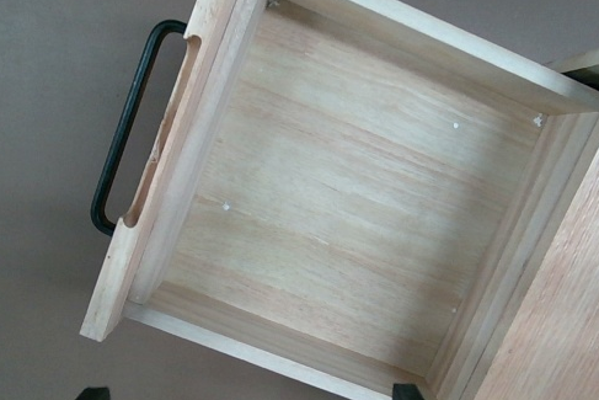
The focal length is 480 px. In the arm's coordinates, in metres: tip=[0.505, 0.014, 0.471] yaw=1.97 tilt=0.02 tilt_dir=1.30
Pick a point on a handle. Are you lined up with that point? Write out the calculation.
Handle: pixel (127, 131)
Spot straight below the gripper: (262, 222)
Gap right in the image: about -0.102 m
Gap up in the image: about 0.081 m
Image right, in the arm's axes = (cos(yaw), sin(yaw)) = (cos(1.97), sin(1.97)) = (-0.389, 0.921)
Image up, in the arm's axes = (-sin(yaw), cos(yaw)) = (-0.921, -0.389)
Move = gap right * image right + gap up * image up = -0.102 * (-0.389, 0.921) + 0.081 * (-0.921, -0.389) = (-0.035, -0.125) m
New position = tip + move = (0.505, 0.014) + (-0.035, -0.125) = (0.470, -0.111) m
Length of the move = sqrt((-0.035)^2 + (-0.125)^2) = 0.130 m
Lined up (within 0.02 m)? 0.130 >= 0.02, so no
